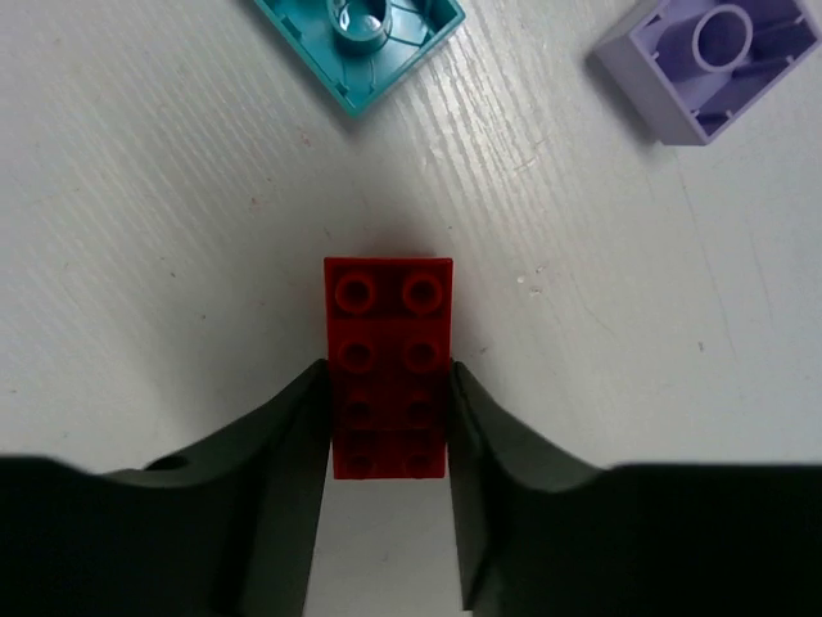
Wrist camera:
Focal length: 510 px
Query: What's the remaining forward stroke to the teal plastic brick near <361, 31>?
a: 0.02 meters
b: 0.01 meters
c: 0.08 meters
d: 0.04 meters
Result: d
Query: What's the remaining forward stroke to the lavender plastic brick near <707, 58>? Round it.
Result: 0.04 meters
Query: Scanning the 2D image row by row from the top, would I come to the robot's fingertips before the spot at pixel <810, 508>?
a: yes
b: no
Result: a
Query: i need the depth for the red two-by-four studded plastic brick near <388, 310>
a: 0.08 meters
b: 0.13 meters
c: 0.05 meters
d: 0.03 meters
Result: b
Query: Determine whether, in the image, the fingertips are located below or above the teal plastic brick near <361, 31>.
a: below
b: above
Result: a
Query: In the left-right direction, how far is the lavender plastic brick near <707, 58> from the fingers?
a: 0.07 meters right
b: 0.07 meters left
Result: a
